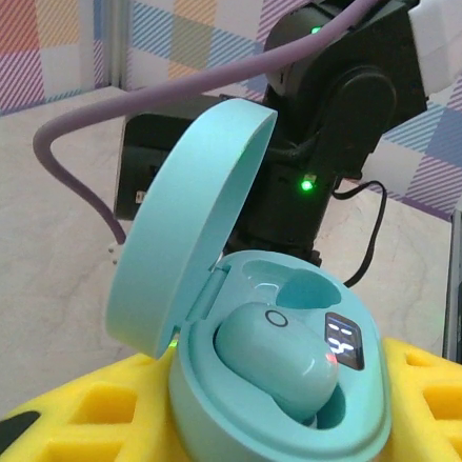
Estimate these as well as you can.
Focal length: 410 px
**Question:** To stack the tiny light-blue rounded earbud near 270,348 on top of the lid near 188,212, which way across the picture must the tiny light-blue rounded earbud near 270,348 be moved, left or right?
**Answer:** left

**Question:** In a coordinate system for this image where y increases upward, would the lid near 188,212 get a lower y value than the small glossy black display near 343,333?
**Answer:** no

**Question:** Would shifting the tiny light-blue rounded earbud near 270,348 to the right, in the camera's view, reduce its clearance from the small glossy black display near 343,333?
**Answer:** yes

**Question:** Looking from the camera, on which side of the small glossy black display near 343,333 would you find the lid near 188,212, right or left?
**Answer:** left

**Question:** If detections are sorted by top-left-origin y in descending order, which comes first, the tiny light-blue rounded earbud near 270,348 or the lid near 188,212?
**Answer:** the tiny light-blue rounded earbud

